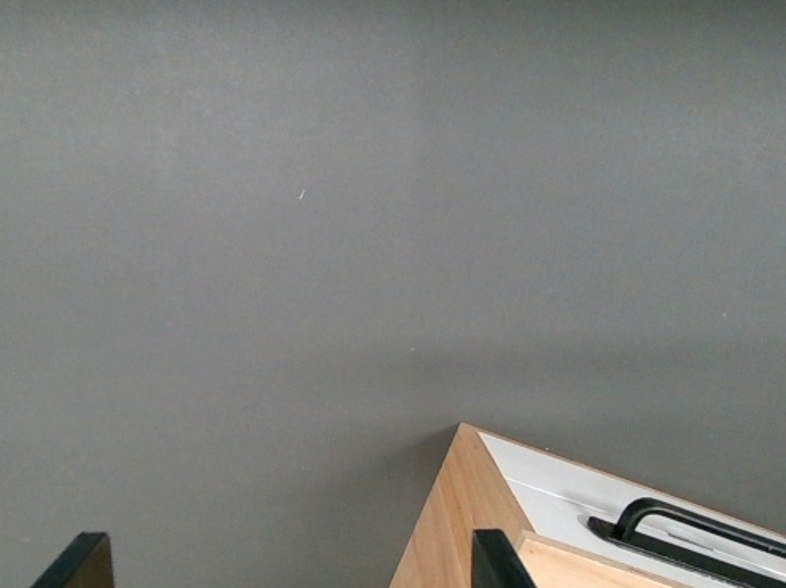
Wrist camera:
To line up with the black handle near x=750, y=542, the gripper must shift right.
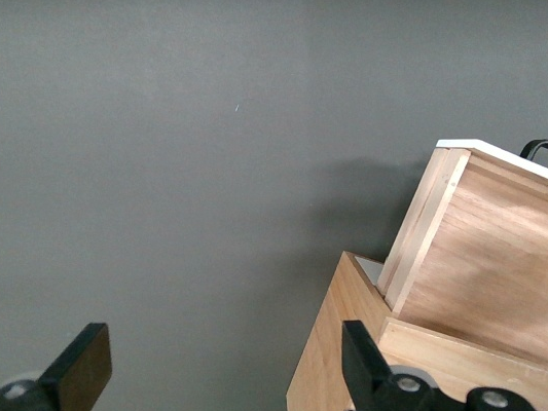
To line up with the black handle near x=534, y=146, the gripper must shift right.
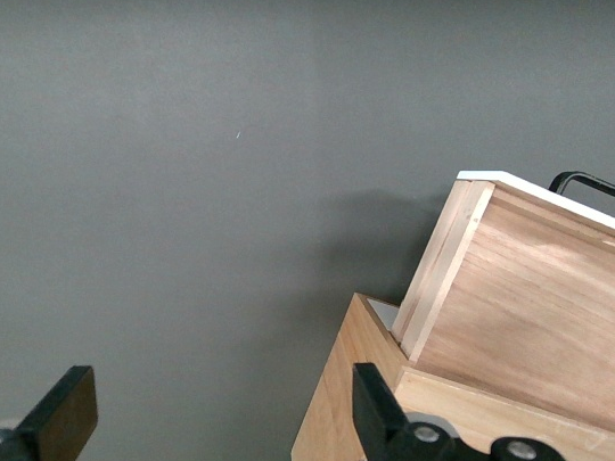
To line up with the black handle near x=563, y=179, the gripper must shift right.
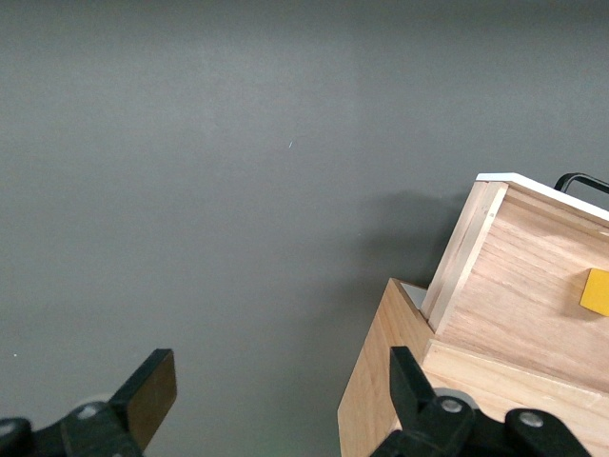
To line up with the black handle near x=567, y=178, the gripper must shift right.
